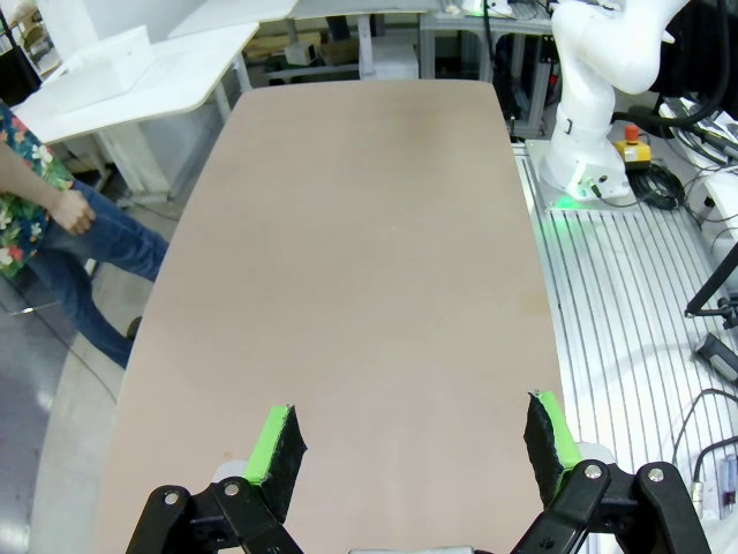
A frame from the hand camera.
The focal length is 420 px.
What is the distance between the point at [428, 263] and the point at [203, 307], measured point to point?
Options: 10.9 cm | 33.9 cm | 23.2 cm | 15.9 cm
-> 33.9 cm
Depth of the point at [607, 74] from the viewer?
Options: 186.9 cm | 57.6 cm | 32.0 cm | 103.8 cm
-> 57.6 cm
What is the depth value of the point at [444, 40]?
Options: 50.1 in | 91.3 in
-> 91.3 in
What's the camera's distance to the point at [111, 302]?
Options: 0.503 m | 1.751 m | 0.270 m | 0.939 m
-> 1.751 m
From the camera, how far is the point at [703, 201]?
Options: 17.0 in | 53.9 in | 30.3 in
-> 30.3 in
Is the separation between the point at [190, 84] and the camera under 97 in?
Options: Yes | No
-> Yes
